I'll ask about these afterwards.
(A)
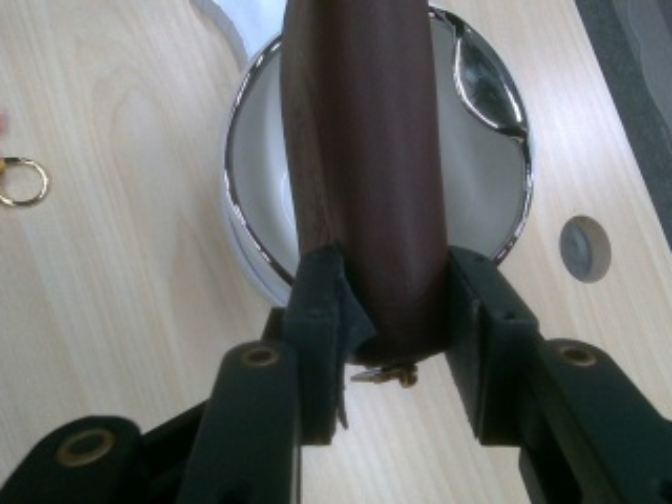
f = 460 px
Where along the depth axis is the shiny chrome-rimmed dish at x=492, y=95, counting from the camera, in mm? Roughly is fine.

170

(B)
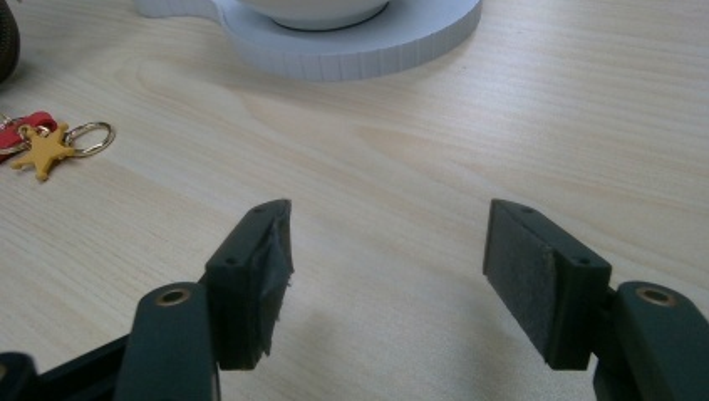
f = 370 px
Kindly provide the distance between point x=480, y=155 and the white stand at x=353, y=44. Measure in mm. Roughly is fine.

88

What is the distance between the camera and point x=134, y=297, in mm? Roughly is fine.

122

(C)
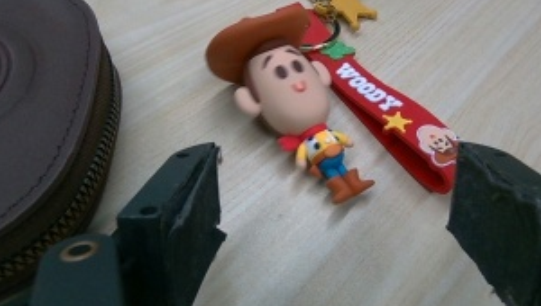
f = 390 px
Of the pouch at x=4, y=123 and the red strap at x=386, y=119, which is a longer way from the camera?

red strap

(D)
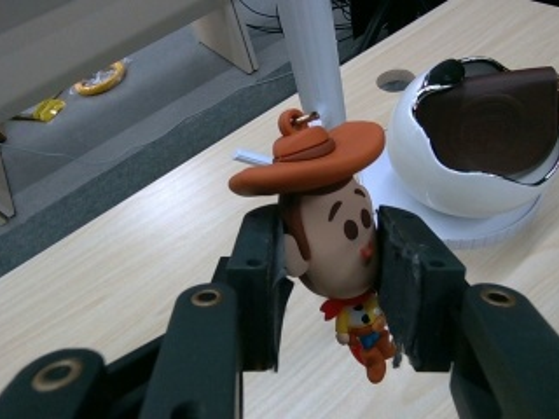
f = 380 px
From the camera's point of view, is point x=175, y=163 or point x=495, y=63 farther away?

point x=175, y=163

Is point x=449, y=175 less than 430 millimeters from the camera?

Yes.

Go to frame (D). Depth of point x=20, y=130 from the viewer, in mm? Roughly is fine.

2220

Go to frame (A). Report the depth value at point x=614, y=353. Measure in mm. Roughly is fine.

331

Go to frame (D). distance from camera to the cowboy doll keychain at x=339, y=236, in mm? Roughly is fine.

95

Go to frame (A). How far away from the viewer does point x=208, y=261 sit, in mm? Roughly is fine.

242

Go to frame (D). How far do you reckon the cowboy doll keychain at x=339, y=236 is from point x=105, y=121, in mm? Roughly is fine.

2247

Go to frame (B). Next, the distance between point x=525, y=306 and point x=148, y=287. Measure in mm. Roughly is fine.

117

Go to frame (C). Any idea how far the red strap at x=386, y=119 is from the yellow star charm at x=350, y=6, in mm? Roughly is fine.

74

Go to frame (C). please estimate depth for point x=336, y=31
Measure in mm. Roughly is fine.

165

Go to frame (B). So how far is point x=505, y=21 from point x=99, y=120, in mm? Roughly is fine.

233

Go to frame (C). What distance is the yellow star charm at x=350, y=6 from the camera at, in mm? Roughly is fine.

179

